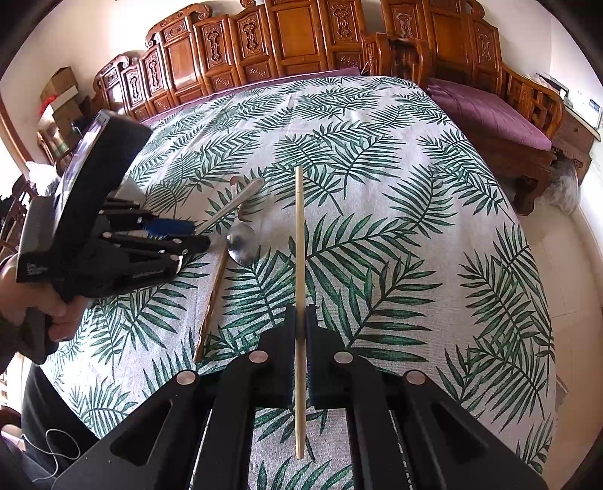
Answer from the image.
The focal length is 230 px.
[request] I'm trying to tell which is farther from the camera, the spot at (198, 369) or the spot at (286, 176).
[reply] spot at (286, 176)
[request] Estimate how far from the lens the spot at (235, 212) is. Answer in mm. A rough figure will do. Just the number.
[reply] 246
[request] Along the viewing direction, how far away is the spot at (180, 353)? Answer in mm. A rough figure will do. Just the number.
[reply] 167
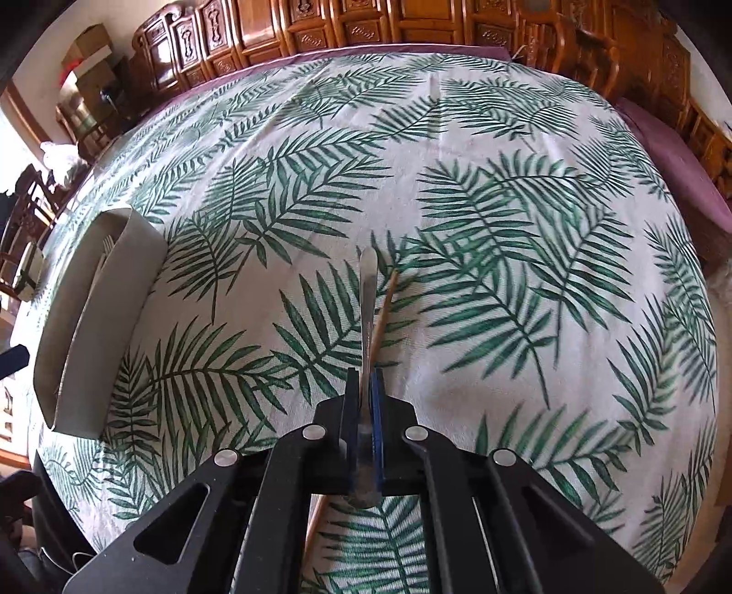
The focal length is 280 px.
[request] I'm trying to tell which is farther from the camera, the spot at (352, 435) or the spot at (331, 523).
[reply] spot at (331, 523)
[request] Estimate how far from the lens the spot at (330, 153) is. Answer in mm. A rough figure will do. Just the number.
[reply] 219
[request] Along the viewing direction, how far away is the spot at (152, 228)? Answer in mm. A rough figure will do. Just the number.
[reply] 186
